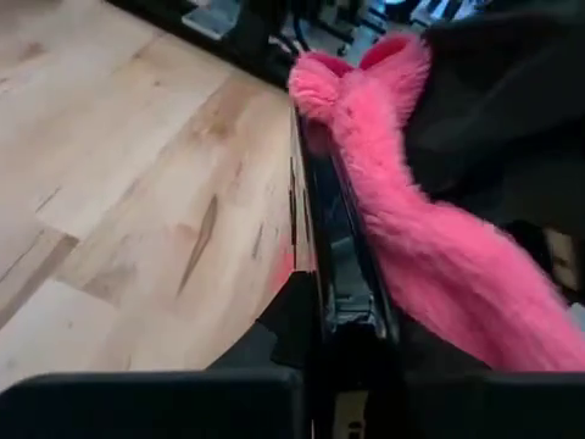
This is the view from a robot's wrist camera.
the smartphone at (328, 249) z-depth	0.09 m
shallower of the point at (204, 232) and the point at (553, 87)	the point at (553, 87)
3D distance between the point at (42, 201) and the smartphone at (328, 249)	0.25 m
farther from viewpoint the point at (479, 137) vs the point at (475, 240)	the point at (479, 137)
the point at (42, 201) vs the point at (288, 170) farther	the point at (288, 170)
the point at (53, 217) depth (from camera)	0.26 m
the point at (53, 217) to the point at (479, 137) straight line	0.26 m
